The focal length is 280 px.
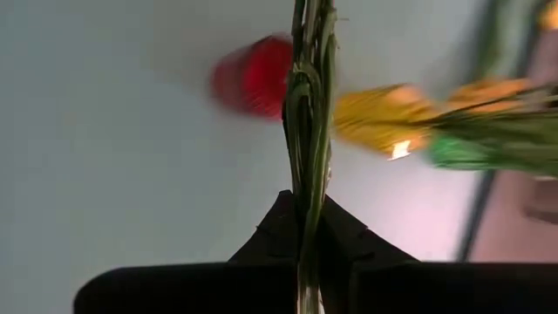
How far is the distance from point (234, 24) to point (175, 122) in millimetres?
105

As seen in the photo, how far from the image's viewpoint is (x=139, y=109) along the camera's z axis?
9.53 inches

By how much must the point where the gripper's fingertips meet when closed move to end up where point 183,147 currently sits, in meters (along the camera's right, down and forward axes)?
(-0.105, -0.028, 0.156)

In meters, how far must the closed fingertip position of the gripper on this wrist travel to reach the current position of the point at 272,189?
0.212

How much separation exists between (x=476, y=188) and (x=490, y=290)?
0.554 meters

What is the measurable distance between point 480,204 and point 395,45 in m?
0.334

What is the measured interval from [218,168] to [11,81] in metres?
0.167

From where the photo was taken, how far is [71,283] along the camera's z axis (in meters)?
0.245

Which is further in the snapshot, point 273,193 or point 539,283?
point 273,193

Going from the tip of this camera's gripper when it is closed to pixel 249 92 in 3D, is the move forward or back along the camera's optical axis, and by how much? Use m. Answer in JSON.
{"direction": "forward", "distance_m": 0.082}

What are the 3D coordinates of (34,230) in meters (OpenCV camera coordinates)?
(-0.201, 0.059, 0.225)

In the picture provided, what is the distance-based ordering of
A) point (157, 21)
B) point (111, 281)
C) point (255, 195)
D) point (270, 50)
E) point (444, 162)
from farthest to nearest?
1. point (444, 162)
2. point (255, 195)
3. point (157, 21)
4. point (270, 50)
5. point (111, 281)

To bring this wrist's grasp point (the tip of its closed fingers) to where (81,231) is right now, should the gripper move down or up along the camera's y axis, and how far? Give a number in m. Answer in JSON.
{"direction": "down", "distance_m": 0.045}

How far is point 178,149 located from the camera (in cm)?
26.3

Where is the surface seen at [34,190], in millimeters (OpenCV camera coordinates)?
(-197, 26, 220)

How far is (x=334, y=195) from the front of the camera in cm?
35.8

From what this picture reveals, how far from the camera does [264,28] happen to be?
0.902 feet

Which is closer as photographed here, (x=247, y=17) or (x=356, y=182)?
(x=247, y=17)

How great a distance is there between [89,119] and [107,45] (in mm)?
61

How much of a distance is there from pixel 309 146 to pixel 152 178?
210 millimetres

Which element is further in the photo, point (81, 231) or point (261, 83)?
point (81, 231)

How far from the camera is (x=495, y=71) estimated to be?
45.6 centimetres

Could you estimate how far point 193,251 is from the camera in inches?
11.49

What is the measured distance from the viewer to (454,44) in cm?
40.0

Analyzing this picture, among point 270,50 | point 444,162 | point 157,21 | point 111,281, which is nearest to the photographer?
point 111,281

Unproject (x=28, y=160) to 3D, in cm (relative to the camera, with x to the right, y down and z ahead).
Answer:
(-19.7, 0.2, 21.5)

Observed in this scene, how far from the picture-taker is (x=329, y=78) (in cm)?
9.3
